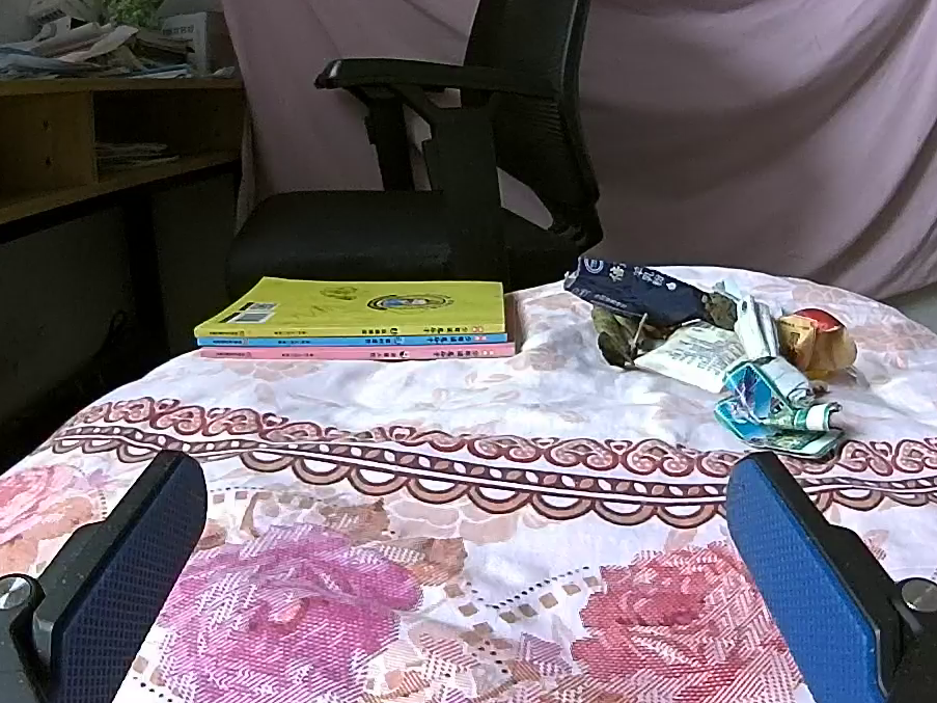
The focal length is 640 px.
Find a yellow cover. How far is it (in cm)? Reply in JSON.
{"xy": [309, 309], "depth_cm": 44.3}
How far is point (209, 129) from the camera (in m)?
1.080
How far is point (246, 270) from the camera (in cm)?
65.0
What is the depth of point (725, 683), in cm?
14.1
